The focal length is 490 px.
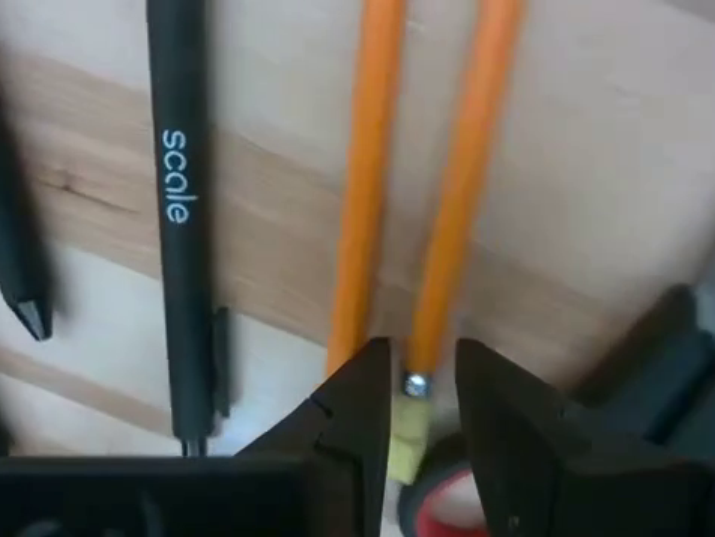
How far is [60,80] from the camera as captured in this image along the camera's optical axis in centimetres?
10.4

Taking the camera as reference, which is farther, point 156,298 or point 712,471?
point 156,298

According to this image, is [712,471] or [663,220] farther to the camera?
[663,220]

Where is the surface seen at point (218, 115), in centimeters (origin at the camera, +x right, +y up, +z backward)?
(-2.9, 3.2, -10.2)

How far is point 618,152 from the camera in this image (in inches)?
3.68

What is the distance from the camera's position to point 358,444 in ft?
0.20

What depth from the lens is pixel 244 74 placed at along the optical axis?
0.10 meters

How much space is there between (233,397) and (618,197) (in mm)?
102

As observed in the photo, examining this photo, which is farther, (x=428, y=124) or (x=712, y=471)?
(x=428, y=124)

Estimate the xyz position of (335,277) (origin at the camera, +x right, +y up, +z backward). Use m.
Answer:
(-0.005, -0.002, -0.111)

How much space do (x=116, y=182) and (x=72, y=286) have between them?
0.099 ft

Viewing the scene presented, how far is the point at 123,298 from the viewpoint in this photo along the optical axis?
0.12 metres

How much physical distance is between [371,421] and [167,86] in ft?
0.24

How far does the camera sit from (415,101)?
95 mm

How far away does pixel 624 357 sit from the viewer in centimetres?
10.4

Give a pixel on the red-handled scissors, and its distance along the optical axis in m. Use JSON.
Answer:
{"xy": [443, 509], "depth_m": 0.130}

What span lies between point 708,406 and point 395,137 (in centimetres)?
8.7

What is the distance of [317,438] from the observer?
0.06 metres
